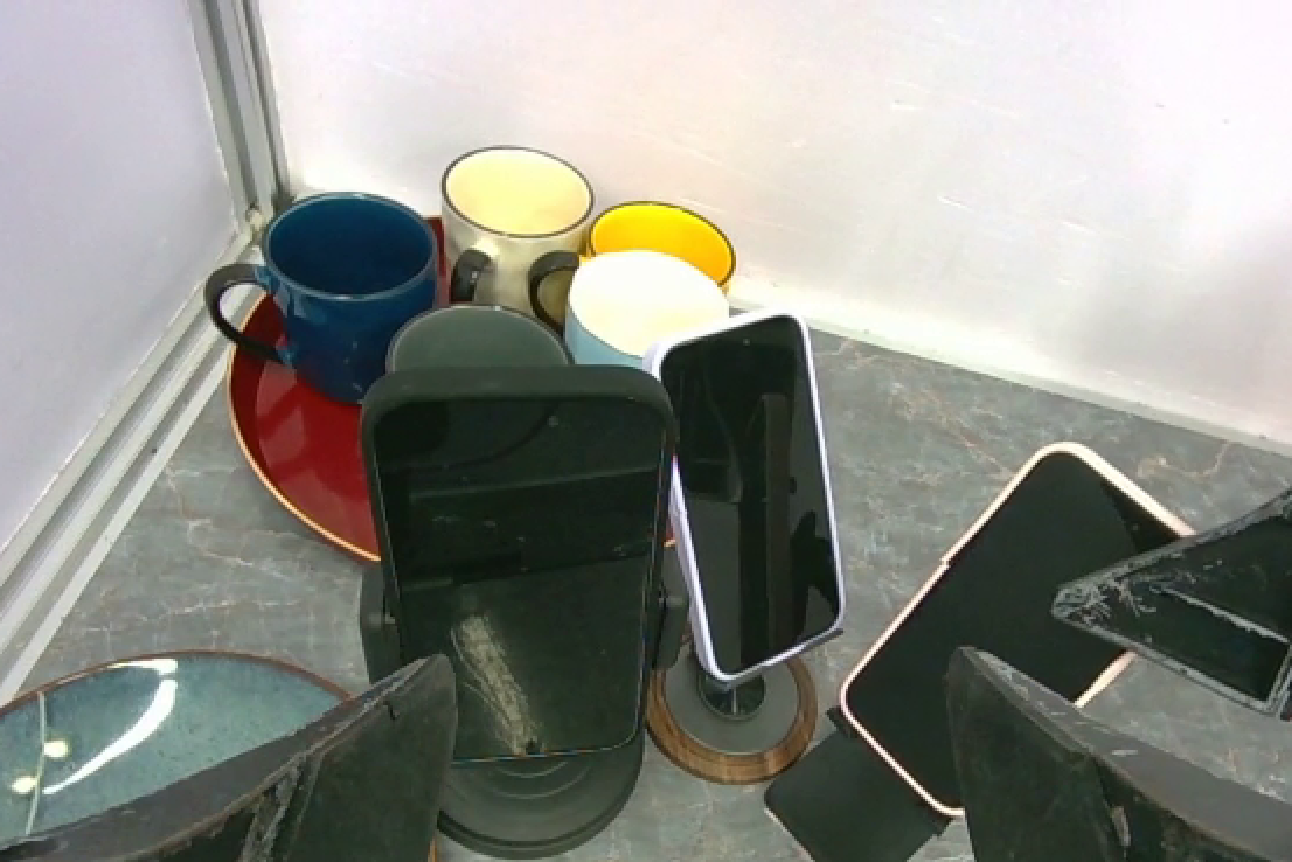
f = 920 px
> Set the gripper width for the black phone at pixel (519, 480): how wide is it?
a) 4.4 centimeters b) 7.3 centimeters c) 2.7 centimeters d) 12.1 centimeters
b) 7.3 centimeters
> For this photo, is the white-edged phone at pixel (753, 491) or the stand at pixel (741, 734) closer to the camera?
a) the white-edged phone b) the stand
a) the white-edged phone
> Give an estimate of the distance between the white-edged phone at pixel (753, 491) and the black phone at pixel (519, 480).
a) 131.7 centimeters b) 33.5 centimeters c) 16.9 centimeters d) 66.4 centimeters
c) 16.9 centimeters
